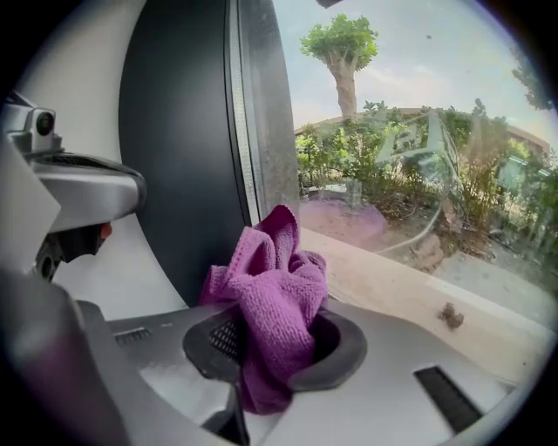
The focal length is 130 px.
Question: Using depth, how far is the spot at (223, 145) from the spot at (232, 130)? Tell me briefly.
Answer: approx 0.8 inches

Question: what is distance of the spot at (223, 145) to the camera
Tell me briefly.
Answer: Approximately 4.8 inches.

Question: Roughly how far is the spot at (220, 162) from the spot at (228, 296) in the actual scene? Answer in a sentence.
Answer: They're about 5.1 inches apart.

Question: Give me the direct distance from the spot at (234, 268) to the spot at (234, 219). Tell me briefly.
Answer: Roughly 3.3 inches.

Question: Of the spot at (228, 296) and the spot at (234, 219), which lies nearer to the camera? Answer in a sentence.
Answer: The spot at (228, 296) is in front.

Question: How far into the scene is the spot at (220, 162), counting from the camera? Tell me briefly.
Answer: Depth: 5.0 inches.

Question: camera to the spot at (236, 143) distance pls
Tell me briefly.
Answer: 5.1 inches from the camera.

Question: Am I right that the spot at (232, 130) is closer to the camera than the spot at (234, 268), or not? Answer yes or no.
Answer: No

